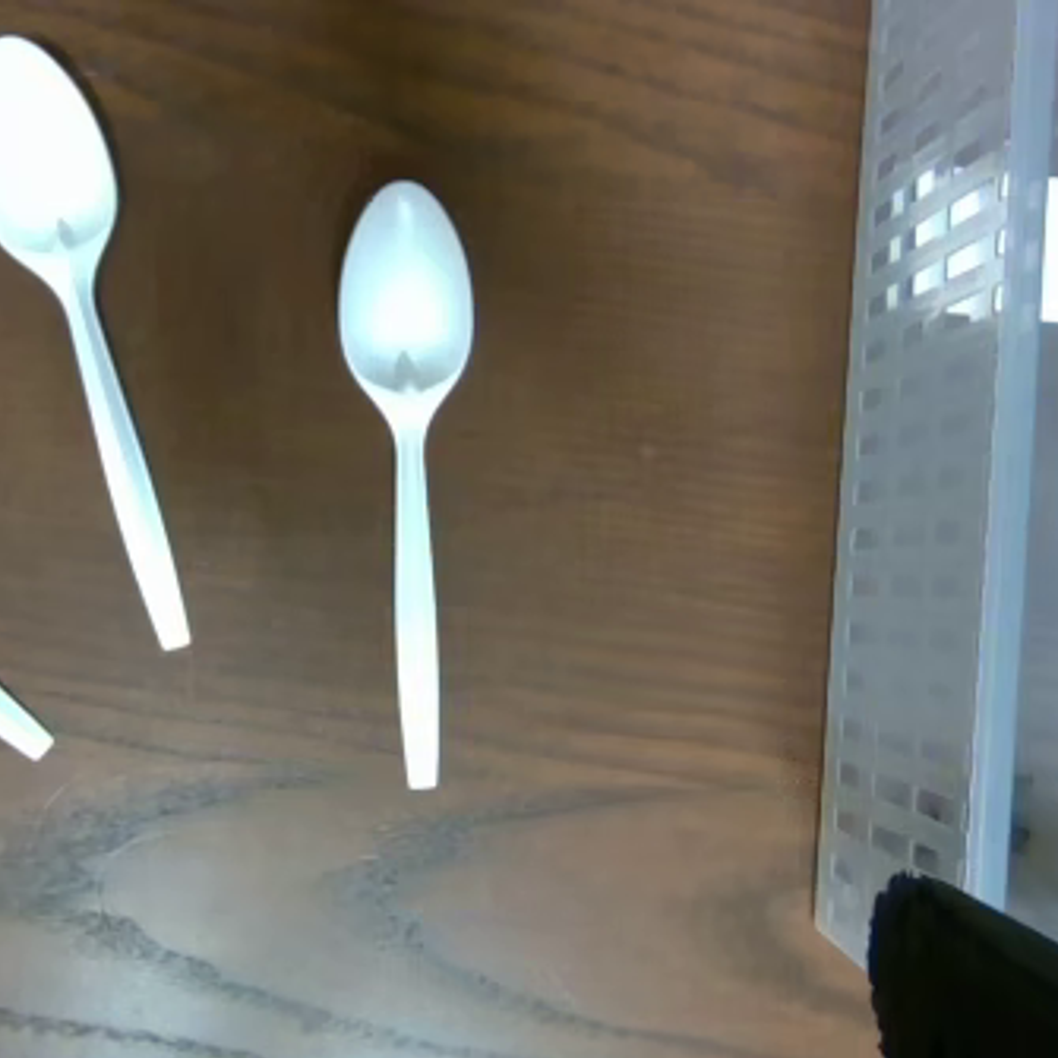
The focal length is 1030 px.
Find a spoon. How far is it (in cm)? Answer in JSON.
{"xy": [405, 288], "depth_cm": 28.2}
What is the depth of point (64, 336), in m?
0.29
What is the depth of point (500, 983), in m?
0.30
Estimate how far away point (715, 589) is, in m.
0.31
